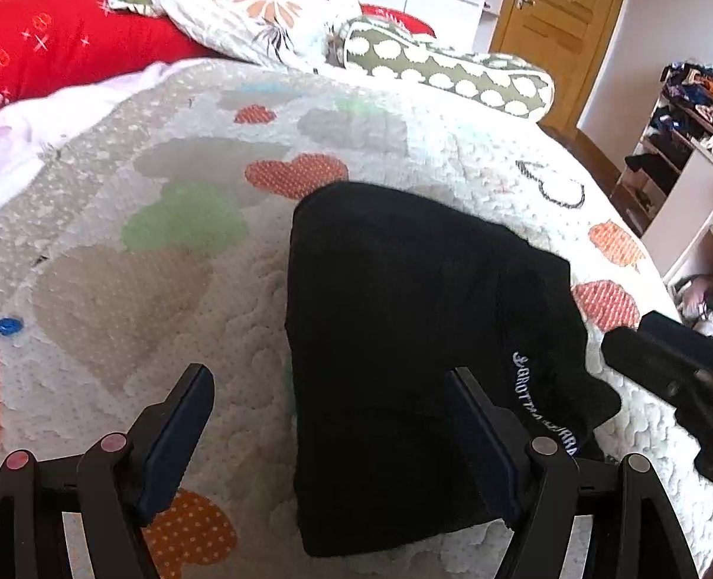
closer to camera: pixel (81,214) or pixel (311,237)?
pixel (311,237)

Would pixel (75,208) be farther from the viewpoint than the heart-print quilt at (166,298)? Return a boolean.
true

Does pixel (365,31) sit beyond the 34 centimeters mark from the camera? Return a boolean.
true

